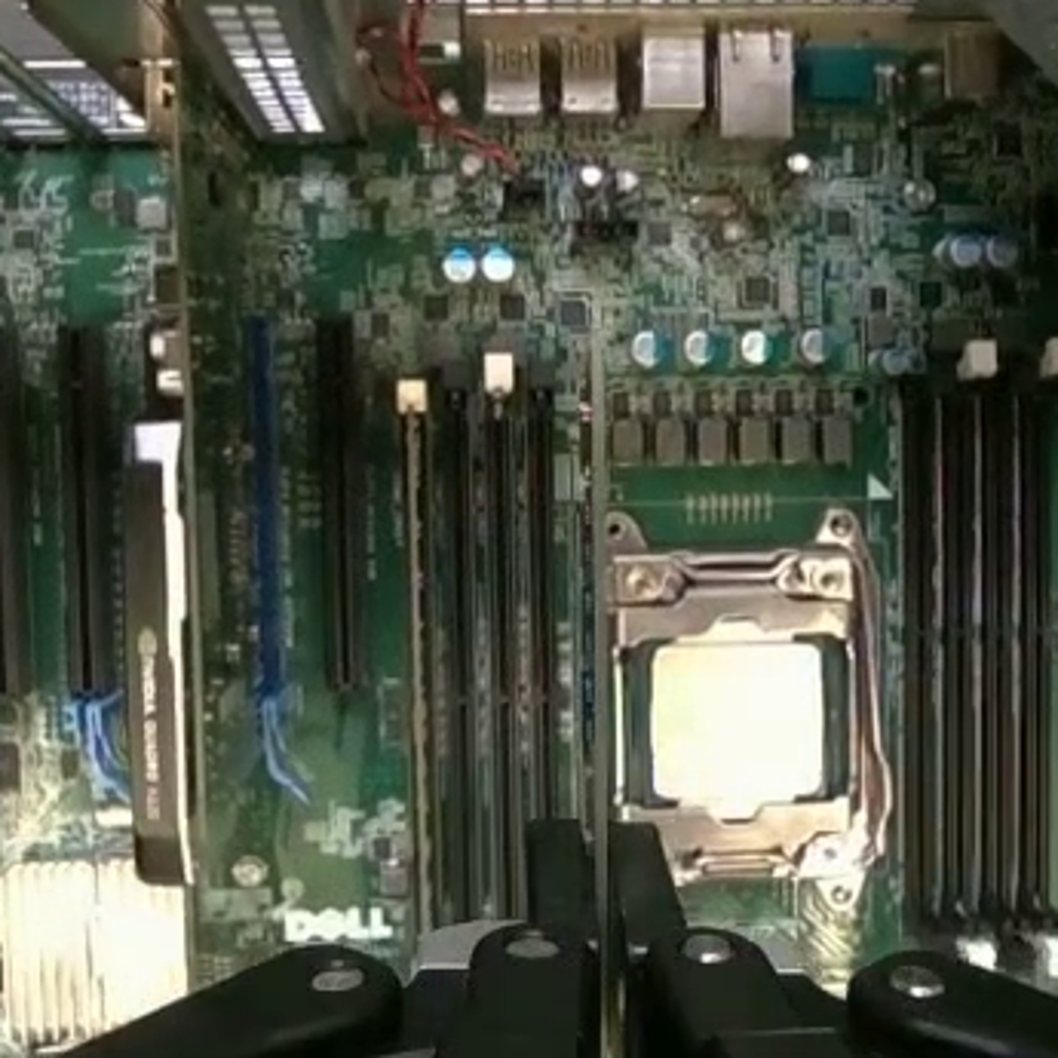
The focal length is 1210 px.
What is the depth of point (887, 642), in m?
0.305
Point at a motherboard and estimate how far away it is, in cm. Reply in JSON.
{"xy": [280, 522], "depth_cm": 29.6}
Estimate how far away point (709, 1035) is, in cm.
9.2
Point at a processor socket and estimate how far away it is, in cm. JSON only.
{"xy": [752, 660], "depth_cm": 29.7}
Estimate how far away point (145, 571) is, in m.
0.227
